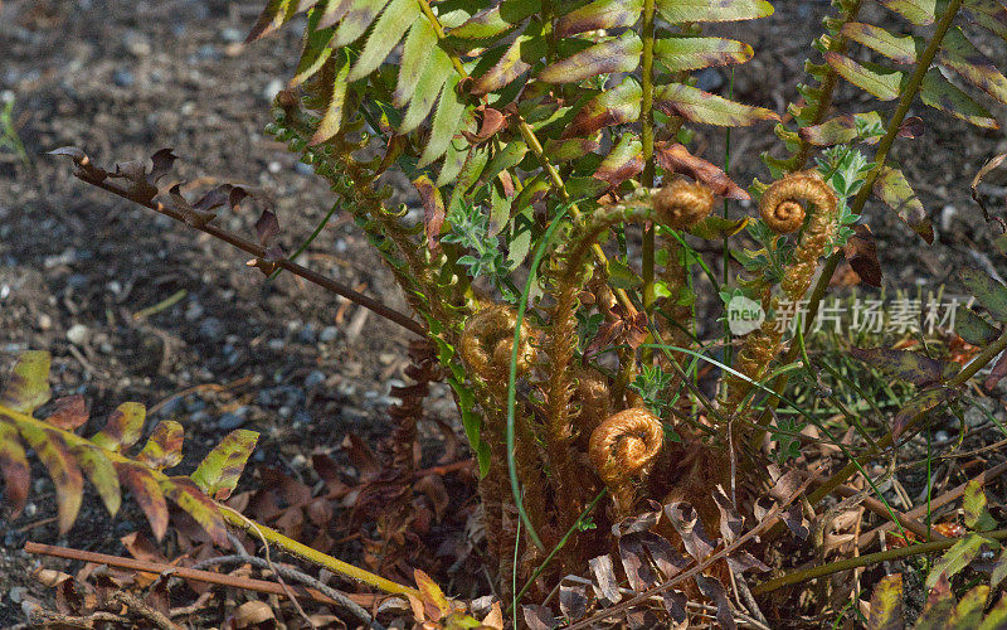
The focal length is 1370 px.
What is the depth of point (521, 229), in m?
0.56
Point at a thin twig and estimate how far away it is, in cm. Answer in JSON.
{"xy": [183, 573], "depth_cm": 57.9}
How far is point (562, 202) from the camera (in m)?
0.55
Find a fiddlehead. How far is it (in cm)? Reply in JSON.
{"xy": [793, 275], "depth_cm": 53.0}
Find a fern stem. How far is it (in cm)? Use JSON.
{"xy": [312, 553], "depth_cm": 55.2}
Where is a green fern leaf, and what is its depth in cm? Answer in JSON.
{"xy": [708, 107], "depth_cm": 52.8}
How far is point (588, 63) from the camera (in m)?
0.51
